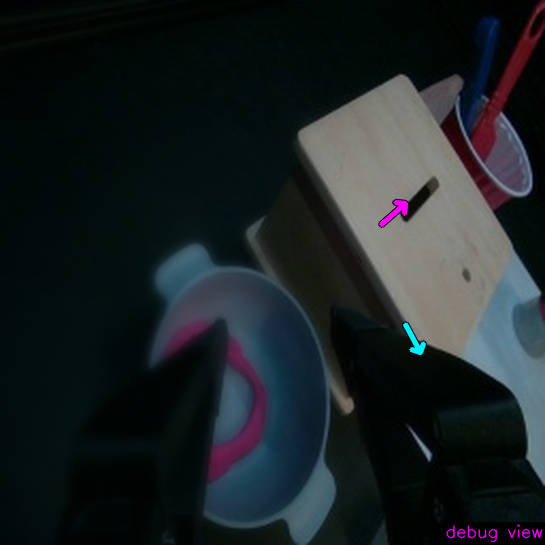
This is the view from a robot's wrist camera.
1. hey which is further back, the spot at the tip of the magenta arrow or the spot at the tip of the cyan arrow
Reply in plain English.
The spot at the tip of the magenta arrow sits farther back.
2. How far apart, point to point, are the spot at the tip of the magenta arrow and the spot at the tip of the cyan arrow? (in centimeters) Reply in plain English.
About 15.2 centimetres.
